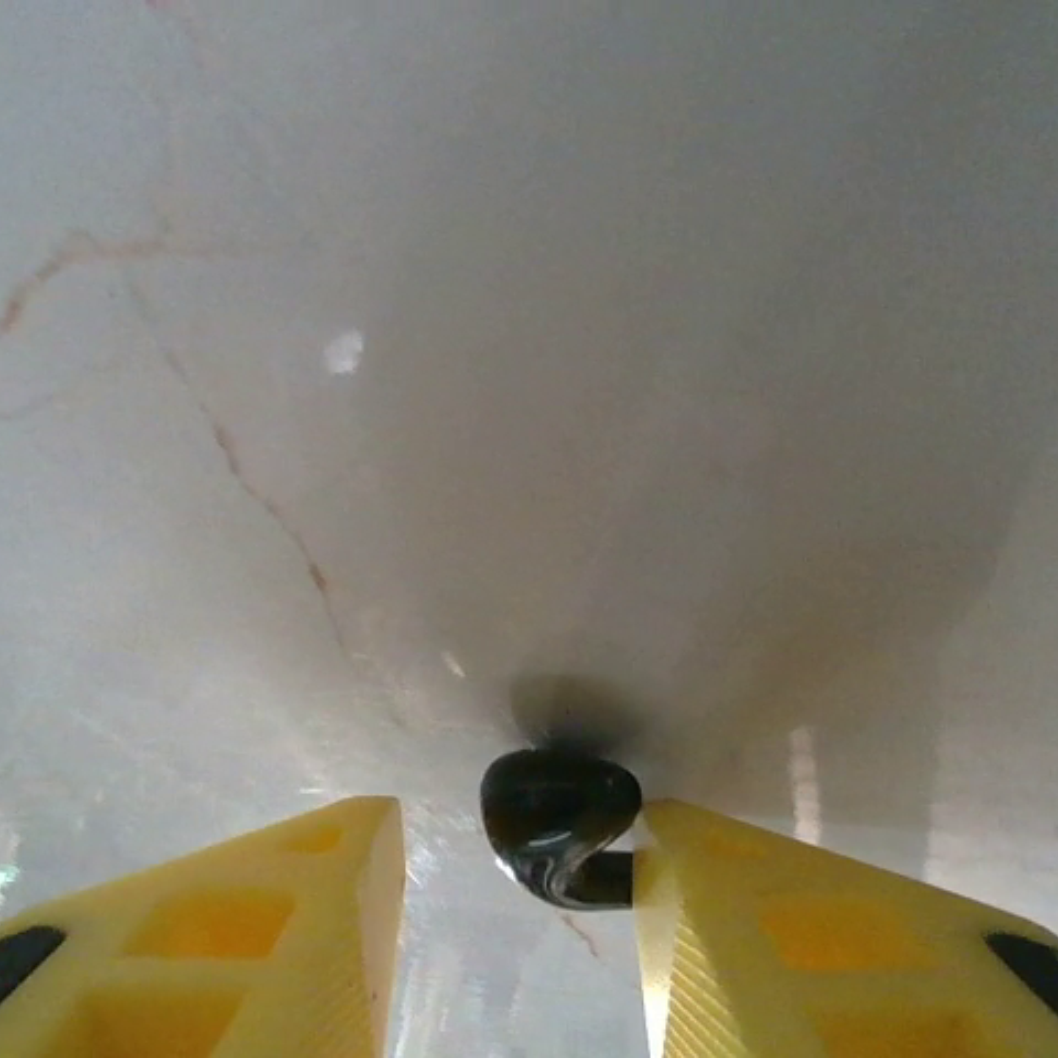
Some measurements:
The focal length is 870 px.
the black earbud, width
about 0.6 in
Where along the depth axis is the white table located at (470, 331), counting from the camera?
about 2.4 in
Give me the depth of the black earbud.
about 3.3 in
